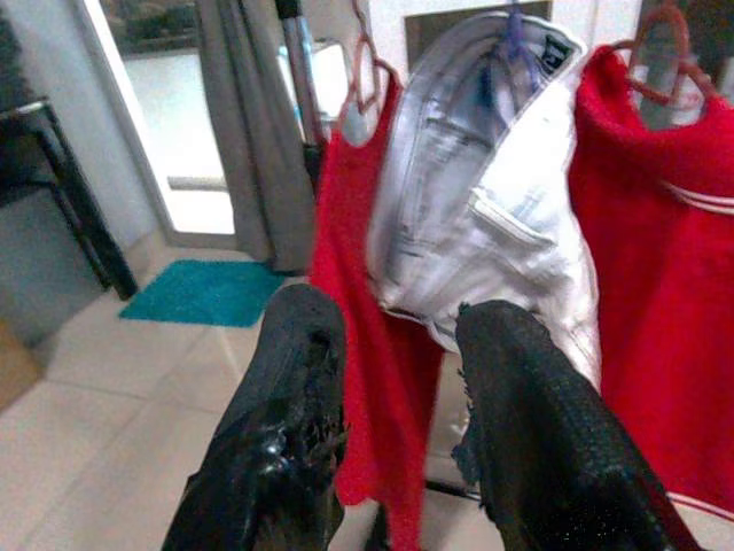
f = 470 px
Looking at this photo, would you say the spot at pixel (333, 304) is nearer to the camera than the spot at pixel (666, 229)? Answer yes or no.
=> yes
Looking at this photo, would you say the spot at pixel (517, 158) is nearer to the camera than the spot at pixel (318, 370)? Answer yes or no.
=> no
Looking at this photo, would you say the spot at pixel (314, 303) is nearer to the camera than the white garment @ (481, 194)? Answer yes or no.
=> yes
Looking at this photo, would you say the spot at pixel (424, 76) is nearer to the camera than the spot at pixel (465, 295)? Answer yes or no.
=> no
Estimate the distance that separates the spot at pixel (517, 158) and the white garment @ (481, 194).
=> About 3.0 cm apart.
